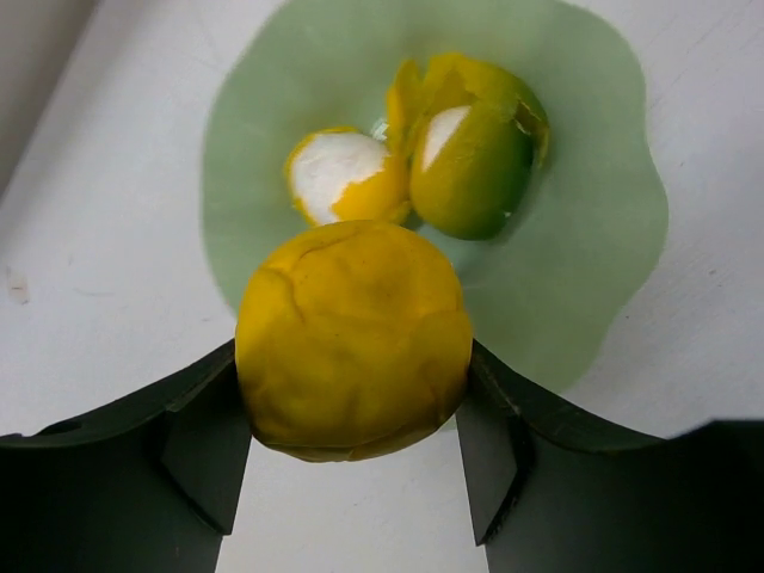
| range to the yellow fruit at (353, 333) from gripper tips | 4.3 cm |
